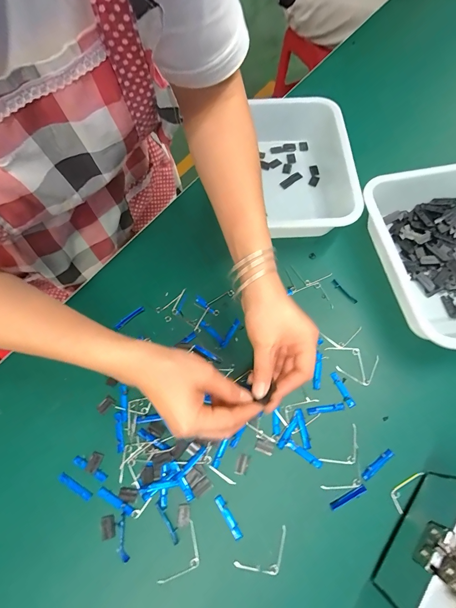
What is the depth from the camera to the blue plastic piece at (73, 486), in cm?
34.6
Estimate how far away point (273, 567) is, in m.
0.312
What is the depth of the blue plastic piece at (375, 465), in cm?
34.4
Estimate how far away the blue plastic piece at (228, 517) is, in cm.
33.2
